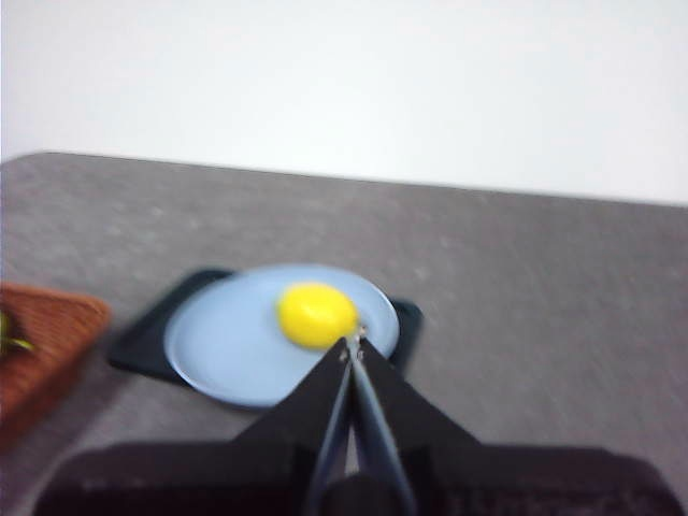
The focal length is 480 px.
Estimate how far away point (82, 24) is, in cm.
82.8
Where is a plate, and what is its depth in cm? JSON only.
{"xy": [220, 348], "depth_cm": 44.0}
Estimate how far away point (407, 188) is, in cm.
78.9
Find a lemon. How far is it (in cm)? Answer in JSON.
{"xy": [317, 312], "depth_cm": 40.9}
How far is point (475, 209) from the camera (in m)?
0.713
